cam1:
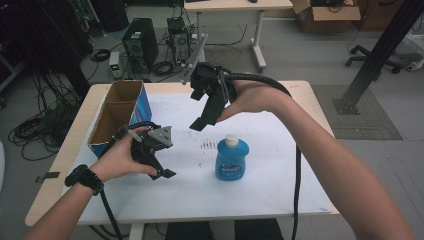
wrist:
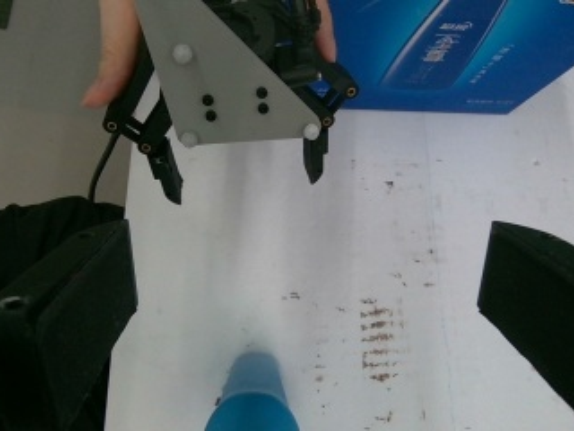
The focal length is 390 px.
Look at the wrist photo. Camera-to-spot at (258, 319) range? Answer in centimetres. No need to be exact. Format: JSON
{"answer_cm": 35}
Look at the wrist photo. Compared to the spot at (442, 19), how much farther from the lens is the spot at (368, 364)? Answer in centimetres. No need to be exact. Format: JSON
{"answer_cm": 8}
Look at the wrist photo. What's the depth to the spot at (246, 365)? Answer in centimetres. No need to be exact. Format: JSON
{"answer_cm": 31}
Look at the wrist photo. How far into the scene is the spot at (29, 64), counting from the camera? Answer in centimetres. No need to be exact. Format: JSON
{"answer_cm": 112}
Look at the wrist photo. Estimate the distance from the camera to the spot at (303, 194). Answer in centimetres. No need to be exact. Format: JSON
{"answer_cm": 38}
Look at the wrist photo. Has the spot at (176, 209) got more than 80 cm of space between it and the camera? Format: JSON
{"answer": false}
